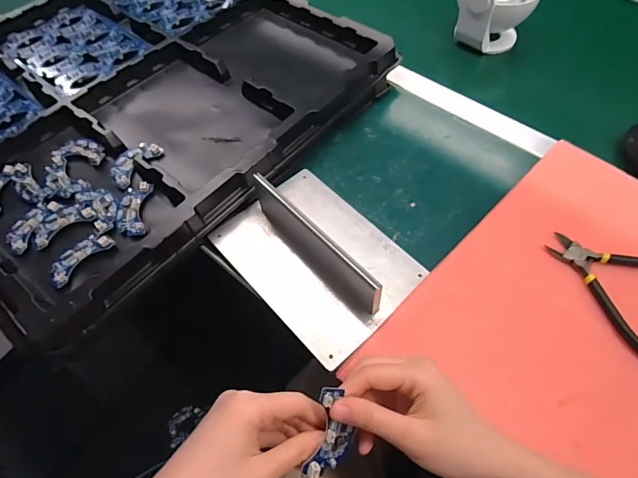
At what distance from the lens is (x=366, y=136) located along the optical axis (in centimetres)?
52.5

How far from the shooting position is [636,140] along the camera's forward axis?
1.530ft

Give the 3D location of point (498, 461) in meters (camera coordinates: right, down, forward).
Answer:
(0.118, 0.146, 0.252)

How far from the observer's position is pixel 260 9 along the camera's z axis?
638 mm

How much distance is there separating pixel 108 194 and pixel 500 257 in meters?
0.42

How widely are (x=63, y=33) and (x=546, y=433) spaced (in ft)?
2.58

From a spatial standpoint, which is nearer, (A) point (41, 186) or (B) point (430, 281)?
(B) point (430, 281)

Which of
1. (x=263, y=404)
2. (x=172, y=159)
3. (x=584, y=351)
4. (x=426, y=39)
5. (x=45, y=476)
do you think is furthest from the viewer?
(x=45, y=476)

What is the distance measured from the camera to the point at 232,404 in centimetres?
26.5

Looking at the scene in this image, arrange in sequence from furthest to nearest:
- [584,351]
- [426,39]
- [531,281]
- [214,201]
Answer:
[426,39]
[214,201]
[531,281]
[584,351]

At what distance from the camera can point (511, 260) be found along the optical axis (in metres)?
0.40

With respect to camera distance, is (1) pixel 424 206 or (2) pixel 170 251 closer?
(2) pixel 170 251

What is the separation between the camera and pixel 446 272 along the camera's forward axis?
39.2cm

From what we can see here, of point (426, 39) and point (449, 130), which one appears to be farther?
point (426, 39)

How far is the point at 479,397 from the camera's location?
34.1 cm

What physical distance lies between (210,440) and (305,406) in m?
0.07

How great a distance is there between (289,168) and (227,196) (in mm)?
94

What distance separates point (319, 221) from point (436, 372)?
0.22 meters

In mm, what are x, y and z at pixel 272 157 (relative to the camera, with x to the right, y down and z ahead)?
(-51, -91, 461)

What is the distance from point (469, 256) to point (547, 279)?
0.08 m

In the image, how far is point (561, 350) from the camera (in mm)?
344

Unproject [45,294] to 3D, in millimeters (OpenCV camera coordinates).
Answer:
(-262, 54, 404)

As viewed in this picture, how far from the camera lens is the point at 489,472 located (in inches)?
9.86
